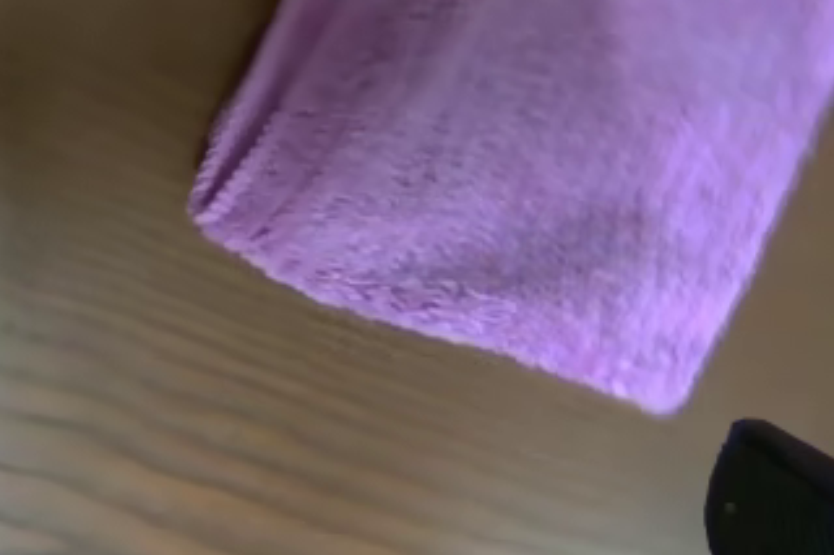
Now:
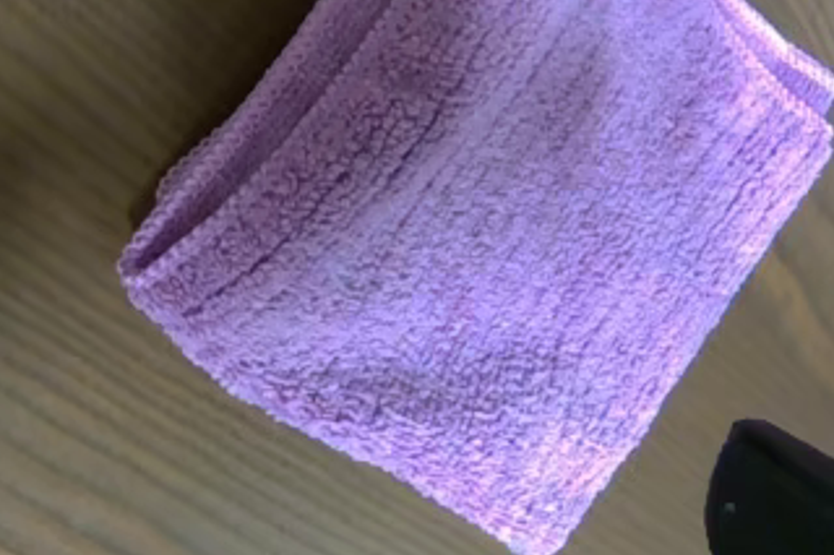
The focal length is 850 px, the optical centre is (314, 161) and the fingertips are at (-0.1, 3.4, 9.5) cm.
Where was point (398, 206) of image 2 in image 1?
[433, 100]
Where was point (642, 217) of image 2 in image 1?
[701, 61]
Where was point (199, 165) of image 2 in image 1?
[238, 104]
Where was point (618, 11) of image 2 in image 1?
out of view
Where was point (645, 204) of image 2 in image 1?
[701, 47]
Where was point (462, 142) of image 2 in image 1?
[483, 27]
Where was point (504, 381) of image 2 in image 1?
[587, 246]
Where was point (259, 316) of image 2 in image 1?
[321, 226]
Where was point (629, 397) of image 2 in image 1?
[724, 239]
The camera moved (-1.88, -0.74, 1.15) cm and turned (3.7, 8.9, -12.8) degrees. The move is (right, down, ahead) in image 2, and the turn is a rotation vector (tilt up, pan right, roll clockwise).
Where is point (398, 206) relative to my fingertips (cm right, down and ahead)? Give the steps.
Match in image 1: (433, 100)
Lens distortion: small
Without the rotation = (433, 100) rotated by (-3.7, -8.9, 12.8) degrees = (305, 168)
Disparity in x = 305 - 398 = -93 px
Pixels from centre = 305 - 314 = -9 px
Depth = (focal length · move right - pixels from centre · move ahead) / disparity = (850 · (-1.88) - (-9) · 1.15) / (-93) = (-1598 - (-10.35)) / (-93) = -1587.65 / (-93) = 17.1 cm
Right of the camera = (x - centre x) · depth / focal length = (398 - 314) · 17.1 / 850 = 1.7 cm
Down from the camera = (y - centre y) · depth / focal length = (206 - 161) · 17.1 / 850 = 0.9 cm
From the fingertips = (right, down, depth) - fingertips = (1.7, 0.9, 17.1) - (-0.1, 3.4, 9.5) = (1.8, -2.5, 7.6) cm
Between the fingers? no
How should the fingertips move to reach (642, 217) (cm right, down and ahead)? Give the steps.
Match in image 1: (701, 61)
Lens distortion: small
Without the rotation = (701, 61) rotated by (-3.7, -8.9, 12.8) degrees = (557, 189)
Disparity in x = 557 - 642 = -85 px
Pixels from centre = 557 - 314 = 243 px
Depth = (focal length · move right - pixels from centre · move ahead) / disparity = (850 · (-1.88) - 243 · 1.15) / (-85) = (-1598 - 279.45) / (-85) = -1877.45 / (-85) = 22.1 cm
Right of the camera = (x - centre x) · depth / focal length = (642 - 314) · 22.1 / 850 = 8.5 cm
Down from the camera = (y - centre y) · depth / focal length = (217 - 161) · 22.1 / 850 = 1.5 cm
From the fingertips = (right, down, depth) - fingertips = (8.5, 1.5, 22.1) - (-0.1, 3.4, 9.5) = (8.6, -1.9, 12.6) cm
Between the fingers? no
